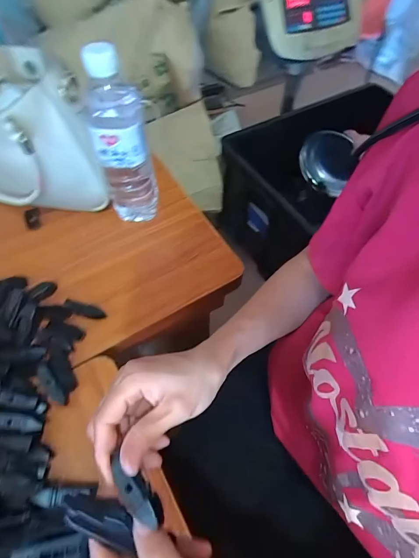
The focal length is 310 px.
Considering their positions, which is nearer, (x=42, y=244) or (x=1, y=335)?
(x=1, y=335)

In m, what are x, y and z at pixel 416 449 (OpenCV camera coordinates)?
(0.107, 0.088, 0.160)

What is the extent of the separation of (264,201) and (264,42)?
0.384m

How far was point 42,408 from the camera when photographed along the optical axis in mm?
316

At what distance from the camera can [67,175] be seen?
0.411 metres

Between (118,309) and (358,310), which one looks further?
(118,309)

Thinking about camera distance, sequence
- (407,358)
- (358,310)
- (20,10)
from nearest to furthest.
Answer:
1. (407,358)
2. (358,310)
3. (20,10)

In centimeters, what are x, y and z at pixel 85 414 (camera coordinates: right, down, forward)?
(-13.1, 14.4, 32.6)

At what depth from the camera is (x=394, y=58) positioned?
162.6cm

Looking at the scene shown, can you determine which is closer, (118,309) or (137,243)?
(118,309)

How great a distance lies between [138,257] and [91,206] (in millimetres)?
114

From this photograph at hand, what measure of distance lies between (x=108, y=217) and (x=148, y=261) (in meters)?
0.100

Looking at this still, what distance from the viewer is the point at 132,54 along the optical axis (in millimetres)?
857

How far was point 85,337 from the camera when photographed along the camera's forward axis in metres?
0.366

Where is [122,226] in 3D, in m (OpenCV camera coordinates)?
(-0.128, -0.078, 0.454)

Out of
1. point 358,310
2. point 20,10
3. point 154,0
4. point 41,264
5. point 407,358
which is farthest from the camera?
point 20,10

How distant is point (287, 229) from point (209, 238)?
1.321 ft

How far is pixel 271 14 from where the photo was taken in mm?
710

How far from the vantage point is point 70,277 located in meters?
0.407

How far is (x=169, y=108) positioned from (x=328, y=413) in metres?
1.095

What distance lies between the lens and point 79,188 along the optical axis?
1.417 ft

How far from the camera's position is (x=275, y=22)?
2.352 feet

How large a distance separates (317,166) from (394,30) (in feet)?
4.142
